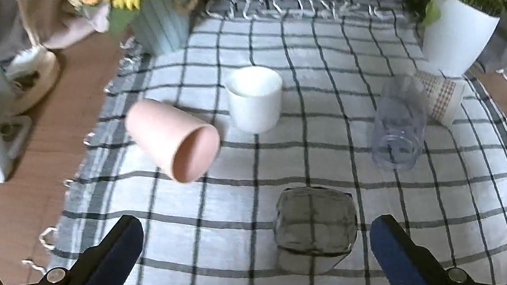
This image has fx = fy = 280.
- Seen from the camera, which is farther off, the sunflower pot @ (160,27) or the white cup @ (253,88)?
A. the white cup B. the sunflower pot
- B
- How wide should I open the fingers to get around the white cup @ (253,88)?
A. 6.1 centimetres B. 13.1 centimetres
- A
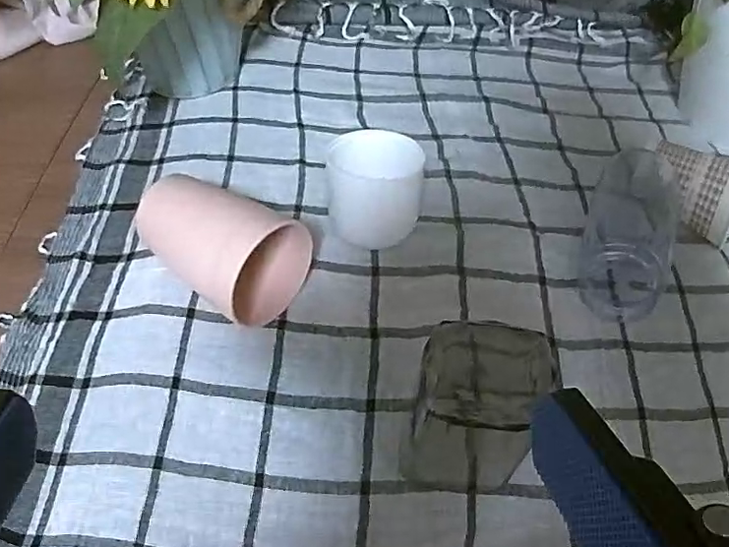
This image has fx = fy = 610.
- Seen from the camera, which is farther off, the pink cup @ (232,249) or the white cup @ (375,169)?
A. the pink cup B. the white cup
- B
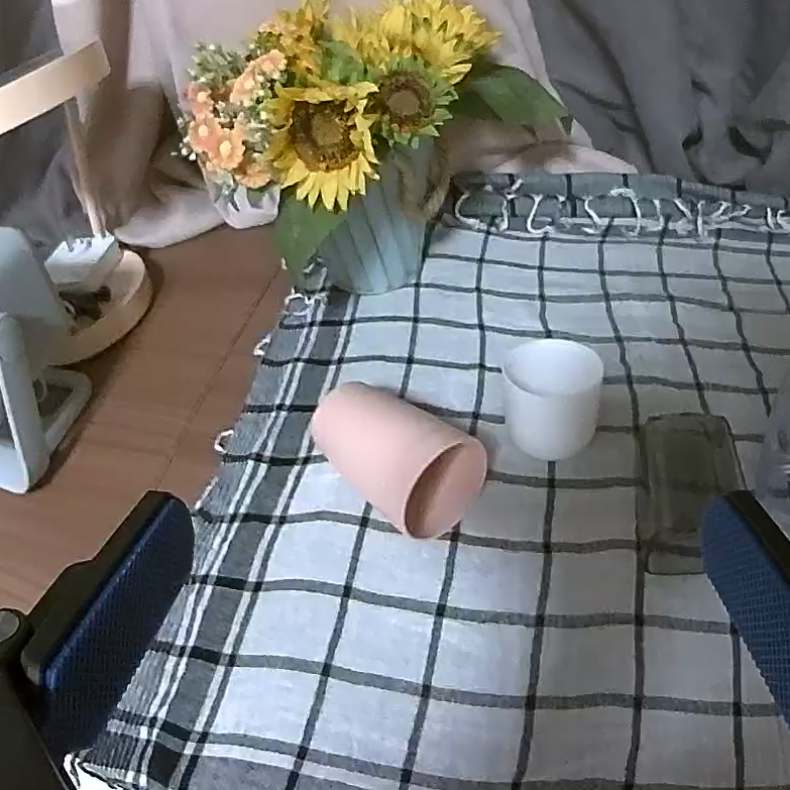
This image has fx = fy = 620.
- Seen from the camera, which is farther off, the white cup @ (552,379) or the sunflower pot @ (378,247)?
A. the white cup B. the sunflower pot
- B
